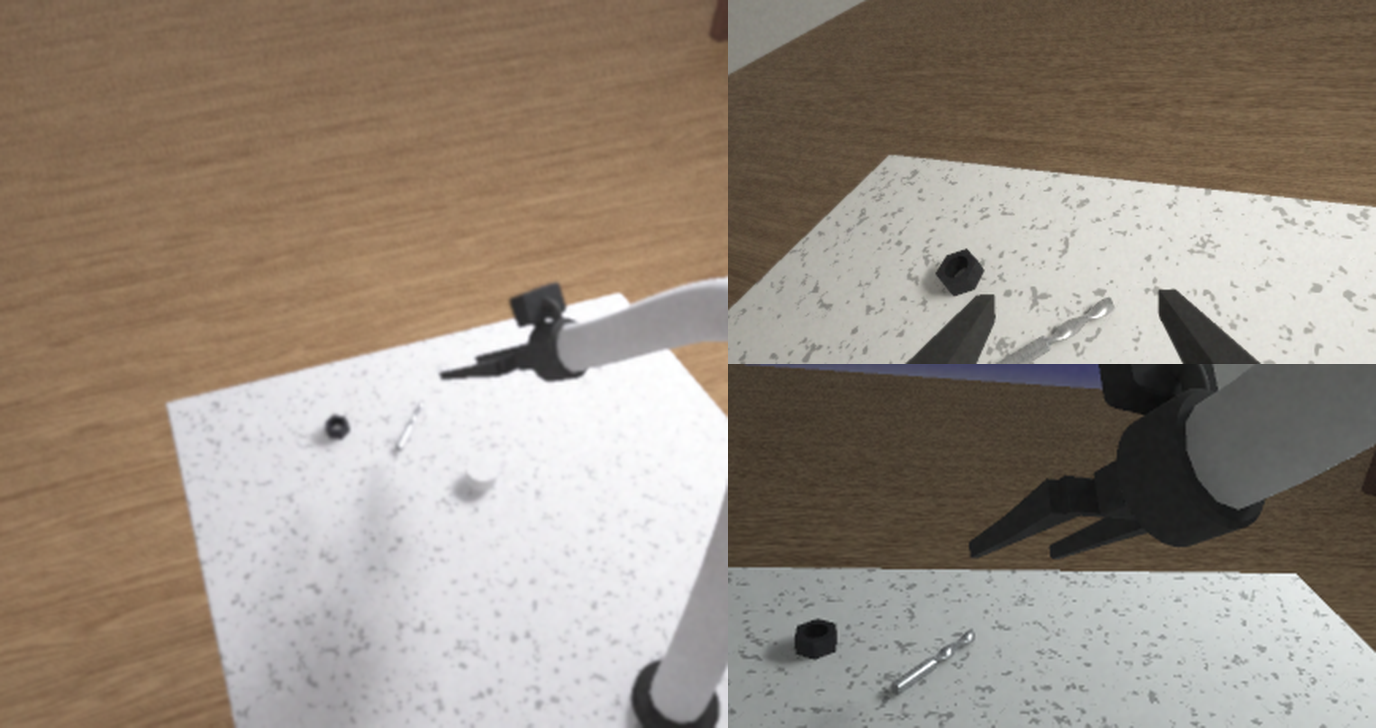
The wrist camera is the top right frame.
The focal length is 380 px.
Q1. In order to align with the nut at (955, 268), should the arm translate left or right? Use a full sentence.
A1. The lateral correction needed for the nut at (955, 268) is to the left.

Q2. In order to align with the drill bit at (1045, 342), should the arm translate left or right? Use a full sentence.
A2. The lateral correction needed for the drill bit at (1045, 342) is to the left.

Q3. What's the distance to the nut at (955, 268) from the camera position? Report lengths in millimeters. Use a full sentence.
A3. In this image, the depth of the nut at (955, 268) is roughly 333 mm.

